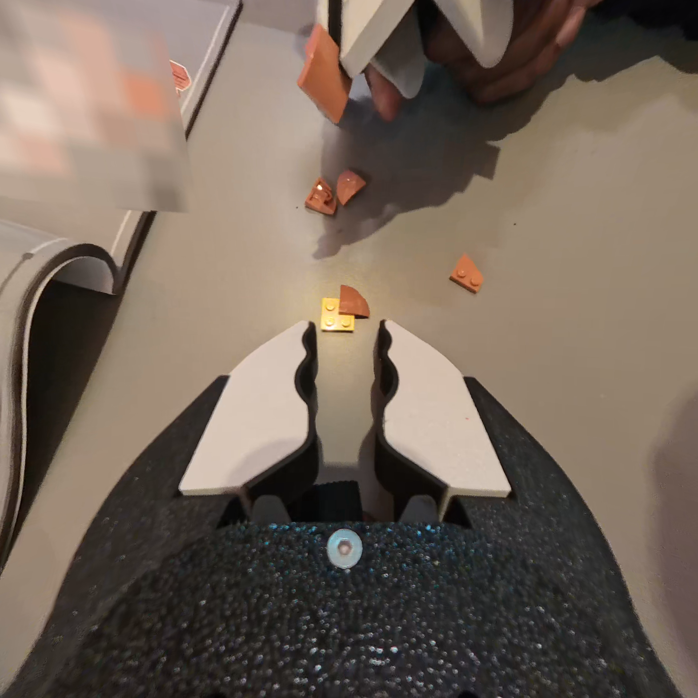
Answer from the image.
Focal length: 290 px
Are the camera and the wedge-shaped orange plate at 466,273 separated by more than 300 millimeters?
no
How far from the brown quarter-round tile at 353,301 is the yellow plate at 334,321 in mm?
14 millimeters
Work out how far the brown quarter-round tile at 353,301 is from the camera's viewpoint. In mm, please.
147 millimeters
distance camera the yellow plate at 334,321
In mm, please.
145 millimeters
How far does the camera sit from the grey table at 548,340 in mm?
153 millimeters
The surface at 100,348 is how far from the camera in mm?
138 millimeters
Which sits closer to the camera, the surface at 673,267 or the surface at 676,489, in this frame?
the surface at 676,489
